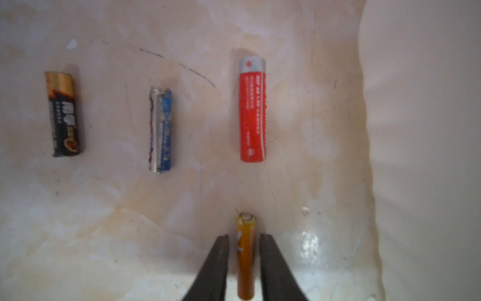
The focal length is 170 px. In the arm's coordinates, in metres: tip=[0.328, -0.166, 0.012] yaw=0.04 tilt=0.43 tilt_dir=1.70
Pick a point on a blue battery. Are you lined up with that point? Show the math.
Blue battery: pixel (161, 130)
Going straight down, the gripper lands at: (242, 244)
Offset right in the picture ~ -0.042 m
Offset up in the picture ~ 0.060 m
Picture right, in the arm's axes = (cos(yaw), sin(yaw)) = (cos(0.04), sin(0.04)) = (0.999, 0.040)
Picture up, in the arm's axes = (-sin(yaw), cos(yaw)) = (-0.040, 0.999)
Move = offset right * picture right + offset up * picture up = -0.042 * (0.999, 0.040) + 0.060 * (-0.040, 0.999) = (-0.044, 0.058) m
Goal = tip + move = (0.328, -0.166) + (-0.044, 0.058) = (0.284, -0.108) m
Length of the move = sqrt((-0.044)**2 + 0.058**2) = 0.073 m
Lined up (within 0.02 m)? 0.073 >= 0.02, so no
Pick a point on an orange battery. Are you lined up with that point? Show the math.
Orange battery: pixel (245, 255)
Going straight down, the gripper lands at: (242, 244)
Offset right in the picture ~ 0.003 m
Offset up in the picture ~ -0.005 m
Picture right, in the arm's axes = (cos(yaw), sin(yaw)) = (cos(0.04), sin(0.04)) = (0.999, 0.040)
Picture up, in the arm's axes = (-sin(yaw), cos(yaw)) = (-0.040, 0.999)
Move = offset right * picture right + offset up * picture up = 0.003 * (0.999, 0.040) + (-0.005) * (-0.040, 0.999) = (0.003, -0.005) m
Goal = tip + move = (0.328, -0.166) + (0.003, -0.005) = (0.331, -0.171) m
Length of the move = sqrt(0.003**2 + (-0.005)**2) = 0.006 m
Lined up (within 0.02 m)? 0.006 < 0.02, so yes
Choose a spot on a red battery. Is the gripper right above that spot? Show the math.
Red battery: pixel (252, 111)
Going straight down, the gripper lands at: (242, 244)
Offset right in the picture ~ 0.006 m
Offset up in the picture ~ 0.068 m
Picture right, in the arm's axes = (cos(yaw), sin(yaw)) = (cos(0.04), sin(0.04)) = (0.999, 0.040)
Picture up, in the arm's axes = (-sin(yaw), cos(yaw)) = (-0.040, 0.999)
Move = offset right * picture right + offset up * picture up = 0.006 * (0.999, 0.040) + 0.068 * (-0.040, 0.999) = (0.003, 0.068) m
Goal = tip + move = (0.328, -0.166) + (0.003, 0.068) = (0.331, -0.098) m
Length of the move = sqrt(0.003**2 + 0.068**2) = 0.068 m
Lined up (within 0.02 m)? 0.068 >= 0.02, so no
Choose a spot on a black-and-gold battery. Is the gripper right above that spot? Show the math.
Black-and-gold battery: pixel (63, 115)
Going straight down, the gripper lands at: (242, 244)
Offset right in the picture ~ -0.096 m
Offset up in the picture ~ 0.068 m
Picture right, in the arm's axes = (cos(yaw), sin(yaw)) = (cos(0.04), sin(0.04)) = (0.999, 0.040)
Picture up, in the arm's axes = (-sin(yaw), cos(yaw)) = (-0.040, 0.999)
Move = offset right * picture right + offset up * picture up = -0.096 * (0.999, 0.040) + 0.068 * (-0.040, 0.999) = (-0.099, 0.064) m
Goal = tip + move = (0.328, -0.166) + (-0.099, 0.064) = (0.229, -0.102) m
Length of the move = sqrt((-0.099)**2 + 0.064**2) = 0.118 m
Lined up (within 0.02 m)? 0.118 >= 0.02, so no
